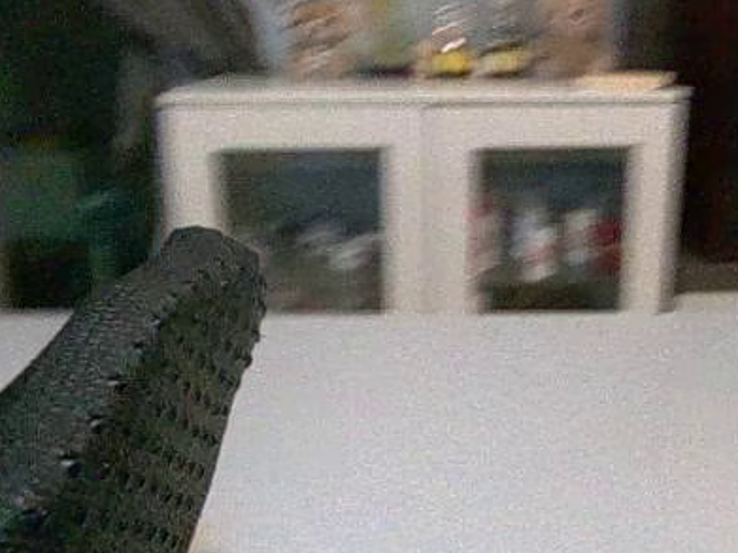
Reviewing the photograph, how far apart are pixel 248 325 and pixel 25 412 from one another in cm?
3.8

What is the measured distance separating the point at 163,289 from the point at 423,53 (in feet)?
4.01

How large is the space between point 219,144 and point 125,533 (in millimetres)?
1023

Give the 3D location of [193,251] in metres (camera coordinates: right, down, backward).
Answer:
(-0.021, -0.003, -0.096)

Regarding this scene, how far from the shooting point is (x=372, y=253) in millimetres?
1149

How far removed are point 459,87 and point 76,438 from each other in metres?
1.07

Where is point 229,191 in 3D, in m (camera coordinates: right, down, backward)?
(-0.196, -0.122, -1.107)

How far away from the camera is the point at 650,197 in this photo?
1.06 meters

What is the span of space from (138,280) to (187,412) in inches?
0.60

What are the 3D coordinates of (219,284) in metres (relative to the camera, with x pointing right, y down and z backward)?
(-0.017, 0.001, -0.093)

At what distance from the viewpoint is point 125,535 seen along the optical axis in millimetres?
72

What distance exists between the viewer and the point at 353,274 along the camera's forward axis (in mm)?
1166

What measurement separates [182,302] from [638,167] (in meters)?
1.06

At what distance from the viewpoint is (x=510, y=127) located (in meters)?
1.03

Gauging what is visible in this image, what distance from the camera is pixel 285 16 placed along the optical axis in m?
1.22

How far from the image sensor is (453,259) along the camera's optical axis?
1101mm

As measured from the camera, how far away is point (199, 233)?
4.03 inches

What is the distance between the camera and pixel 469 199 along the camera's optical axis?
3.512ft
